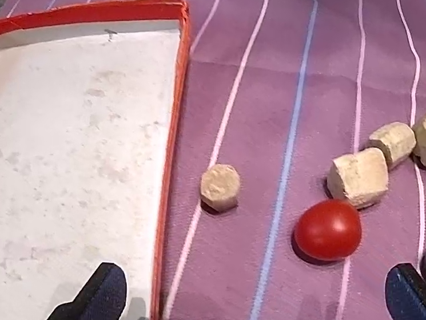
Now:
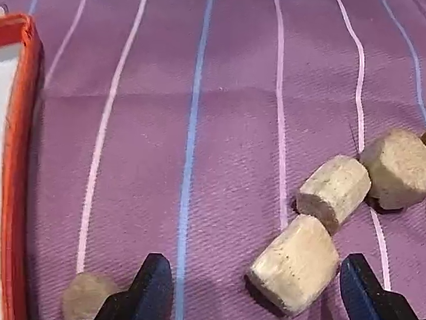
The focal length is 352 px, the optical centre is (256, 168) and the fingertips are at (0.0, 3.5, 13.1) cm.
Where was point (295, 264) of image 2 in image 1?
[360, 167]
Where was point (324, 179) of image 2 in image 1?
[385, 132]
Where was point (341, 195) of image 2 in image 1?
[395, 142]
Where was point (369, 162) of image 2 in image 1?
[416, 127]
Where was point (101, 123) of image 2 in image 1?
[234, 83]
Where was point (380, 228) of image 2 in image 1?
[420, 178]
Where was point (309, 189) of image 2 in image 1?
[375, 136]
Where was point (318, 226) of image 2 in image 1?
[379, 154]
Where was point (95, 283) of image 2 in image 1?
[229, 170]
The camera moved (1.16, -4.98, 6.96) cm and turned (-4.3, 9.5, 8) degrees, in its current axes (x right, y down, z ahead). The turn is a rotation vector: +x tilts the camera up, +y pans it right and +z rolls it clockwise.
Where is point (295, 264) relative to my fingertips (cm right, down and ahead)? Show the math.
Same point in image 1: (360, 167)
Lens distortion: small
With the camera's turn undone = (360, 167) rotated by (4.3, -9.5, -8) degrees = (297, 131)
Shift in y = 131 - 264 = -133 px
Pixels from centre = 131 - 168 = -37 px
Depth = (focal length * move down - pixels from centre * move ahead) / shift = (352 * (-4.98) - (-37) * 6.96) / (-133) = (-1752.96 - (-257.52)) / (-133) = -1495.44 / (-133) = 11.2 cm
Right of the camera = (x - centre x) * depth / focal length = (295 - 256) * 11.2 / 352 = 1.2 cm
Down from the camera = (y - centre y) * depth / focal length = (264 - 168) * 11.2 / 352 = 3.1 cm
Offset = (right, down, depth) - fingertips = (1.2, 3.1, 11.2) - (0.0, 3.5, 13.1) = (1.2, -0.4, -1.9) cm
Between the fingers? yes
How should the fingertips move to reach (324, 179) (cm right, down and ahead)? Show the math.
Same point in image 1: (385, 132)
Lens distortion: small
With the camera's turn undone = (385, 132) rotated by (4.3, -9.5, -8) degrees = (316, 94)
Shift in y = 94 - 179 = -85 px
Pixels from centre = 94 - 168 = -74 px
Depth = (focal length * move down - pixels from centre * move ahead) / shift = (352 * (-4.98) - (-74) * 6.96) / (-85) = (-1752.96 - (-515.04)) / (-85) = -1237.92 / (-85) = 14.6 cm
Right of the camera = (x - centre x) * depth / focal length = (324 - 256) * 14.6 / 352 = 2.8 cm
Down from the camera = (y - centre y) * depth / focal length = (179 - 168) * 14.6 / 352 = 0.5 cm
Offset = (right, down, depth) - fingertips = (2.8, 0.5, 14.6) - (0.0, 3.5, 13.1) = (2.8, -3.0, 1.5) cm
Between the fingers? no
